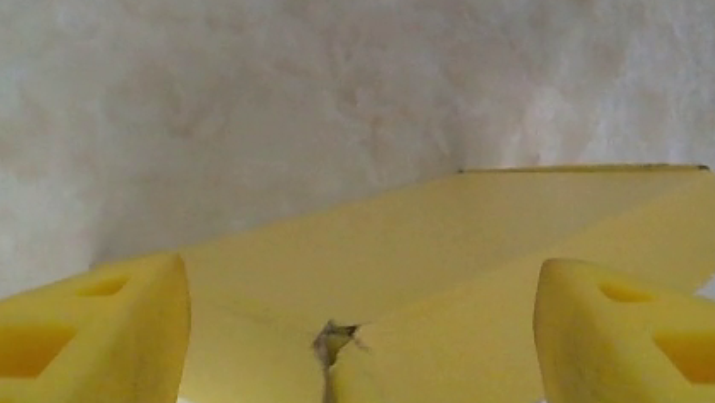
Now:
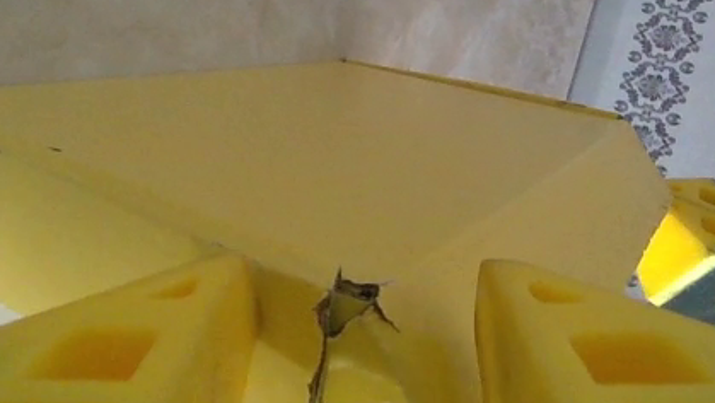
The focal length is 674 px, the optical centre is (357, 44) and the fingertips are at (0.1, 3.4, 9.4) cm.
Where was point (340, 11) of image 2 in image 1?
[447, 125]
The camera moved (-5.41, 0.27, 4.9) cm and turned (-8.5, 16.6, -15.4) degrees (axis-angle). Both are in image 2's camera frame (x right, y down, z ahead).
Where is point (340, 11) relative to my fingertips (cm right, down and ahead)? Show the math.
In image 1: (447, 125)
Lens distortion: small
With the camera's turn undone = (447, 125) rotated by (8.5, -16.6, 15.4) degrees = (241, 20)
Shift in x = 241 − 340 = -99 px
Pixels from centre = 241 − 357 = -116 px
Depth = (focal length × move right − pixels from centre × move ahead) / shift = (674 × (-5.41) − (-116) × 4.9) / (-99) = (-3646.34 − (-568.4)) / (-99) = -3077.94 / (-99) = 31.1 cm
Right of the camera = (x − centre x) × depth / focal length = (340 − 357) × 31.1 / 674 = -0.8 cm
Down from the camera = (y − centre y) × depth / focal length = (11 − 44) × 31.1 / 674 = -1.5 cm
Offset = (right, down, depth) − fingertips = (-0.8, -1.5, 31.1) − (0.1, 3.4, 9.4) = (-0.9, -4.9, 21.7) cm
Would the fingertips close on that exact spot? no
